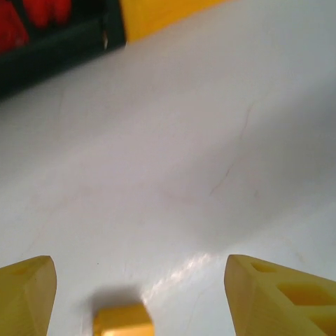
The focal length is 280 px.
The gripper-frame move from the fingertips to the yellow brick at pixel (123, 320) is 0.4in left, 4.6in down and 2.5in forward.
